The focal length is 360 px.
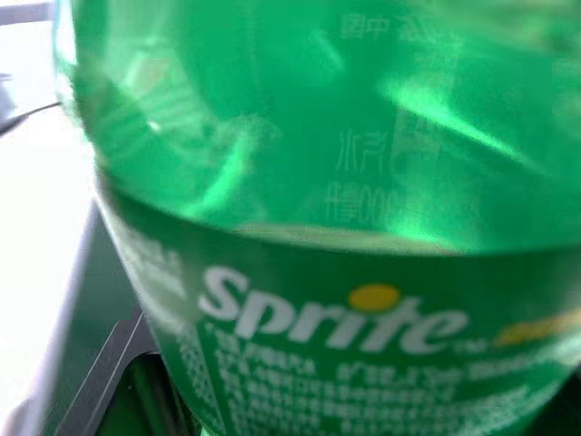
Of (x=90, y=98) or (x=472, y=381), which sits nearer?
(x=472, y=381)

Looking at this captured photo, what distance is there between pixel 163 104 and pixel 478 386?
10.8cm

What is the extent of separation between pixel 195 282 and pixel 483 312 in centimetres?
4.7

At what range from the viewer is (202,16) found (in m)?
0.109

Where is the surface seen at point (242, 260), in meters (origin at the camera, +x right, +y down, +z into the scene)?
(-0.008, 0.006, 0.057)

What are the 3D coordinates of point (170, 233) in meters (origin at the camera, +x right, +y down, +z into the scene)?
(-0.020, 0.002, 0.060)

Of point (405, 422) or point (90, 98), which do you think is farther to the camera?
point (90, 98)

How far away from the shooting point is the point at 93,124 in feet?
0.345

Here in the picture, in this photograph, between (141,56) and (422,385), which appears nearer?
(422,385)

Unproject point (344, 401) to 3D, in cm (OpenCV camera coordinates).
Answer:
(1.0, 3.3, 6.4)

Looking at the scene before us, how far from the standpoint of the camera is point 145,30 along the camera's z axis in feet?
0.342

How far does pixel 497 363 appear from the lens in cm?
6.1

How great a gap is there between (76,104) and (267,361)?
0.309ft

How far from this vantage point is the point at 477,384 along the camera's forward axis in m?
0.063

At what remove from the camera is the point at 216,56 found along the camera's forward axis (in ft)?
0.374

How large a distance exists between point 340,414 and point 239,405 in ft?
0.066

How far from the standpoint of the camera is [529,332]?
0.059 meters

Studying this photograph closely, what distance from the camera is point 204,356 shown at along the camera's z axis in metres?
0.068

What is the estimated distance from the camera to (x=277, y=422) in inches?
2.85
